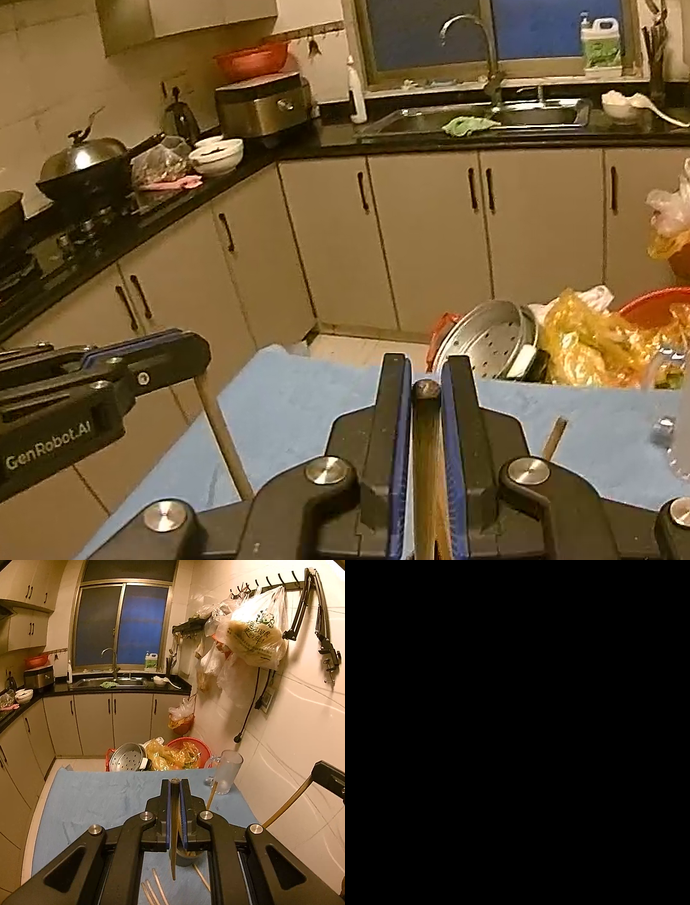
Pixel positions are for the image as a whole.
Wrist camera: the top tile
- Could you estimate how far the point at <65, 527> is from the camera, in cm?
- Roughly 107.6 centimetres.
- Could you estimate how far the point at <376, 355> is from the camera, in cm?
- Roughly 192.1 centimetres.
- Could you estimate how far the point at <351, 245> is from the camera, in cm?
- Roughly 182.3 centimetres.
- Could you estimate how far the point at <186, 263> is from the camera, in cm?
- Roughly 145.3 centimetres.
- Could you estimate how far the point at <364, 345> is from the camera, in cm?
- Roughly 198.7 centimetres.
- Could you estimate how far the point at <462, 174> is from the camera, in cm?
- Roughly 149.6 centimetres.
